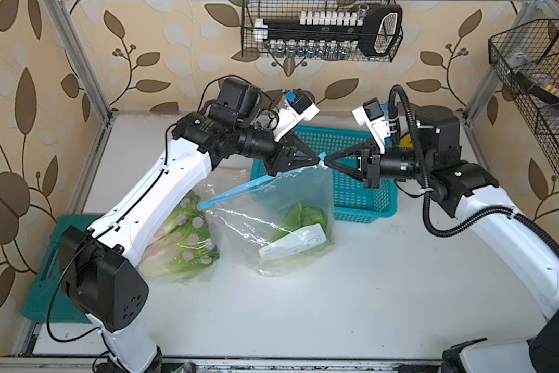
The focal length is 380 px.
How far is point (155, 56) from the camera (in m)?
1.10
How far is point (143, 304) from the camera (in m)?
0.51
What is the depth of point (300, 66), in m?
1.13
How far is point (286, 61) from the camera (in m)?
1.11
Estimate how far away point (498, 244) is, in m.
0.51
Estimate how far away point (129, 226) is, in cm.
46.7
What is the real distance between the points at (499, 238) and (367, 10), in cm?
52.0
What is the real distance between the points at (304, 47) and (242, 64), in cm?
27.2
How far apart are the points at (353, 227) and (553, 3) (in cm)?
69.2
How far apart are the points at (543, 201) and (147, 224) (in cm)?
96.5
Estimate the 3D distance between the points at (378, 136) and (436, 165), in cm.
10.5
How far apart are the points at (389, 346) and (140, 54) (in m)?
0.97
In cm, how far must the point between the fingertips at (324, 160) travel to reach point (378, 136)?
11.1
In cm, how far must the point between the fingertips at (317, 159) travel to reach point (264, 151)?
11.9
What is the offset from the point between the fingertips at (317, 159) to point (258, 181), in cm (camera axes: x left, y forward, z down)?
11.1, 3.3, 4.4
